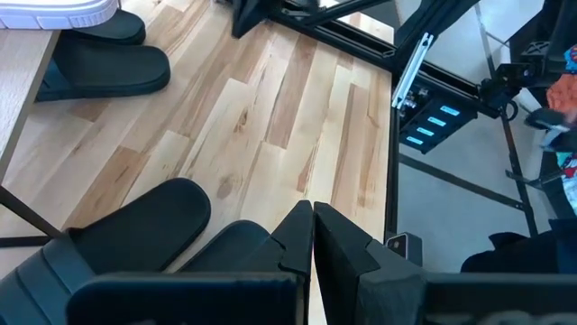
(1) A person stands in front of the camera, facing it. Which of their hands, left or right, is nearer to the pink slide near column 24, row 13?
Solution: right
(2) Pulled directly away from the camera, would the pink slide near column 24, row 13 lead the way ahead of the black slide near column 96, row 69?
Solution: no
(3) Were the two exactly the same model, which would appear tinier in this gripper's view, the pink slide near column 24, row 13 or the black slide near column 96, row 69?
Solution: the black slide
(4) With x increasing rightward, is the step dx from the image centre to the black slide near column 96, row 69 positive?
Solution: no
